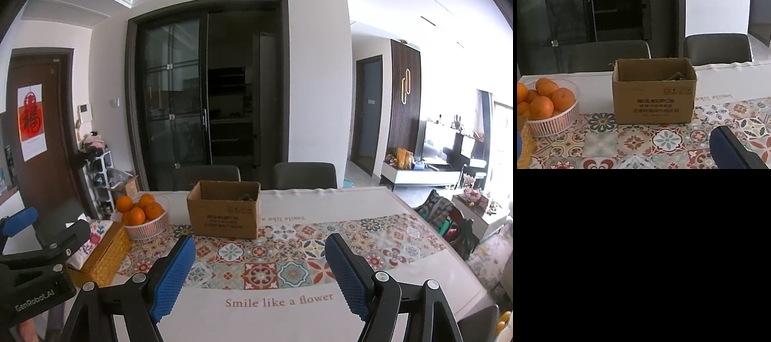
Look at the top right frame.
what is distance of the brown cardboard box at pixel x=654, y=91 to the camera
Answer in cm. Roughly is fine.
~60cm

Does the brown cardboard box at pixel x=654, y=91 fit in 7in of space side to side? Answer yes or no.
no

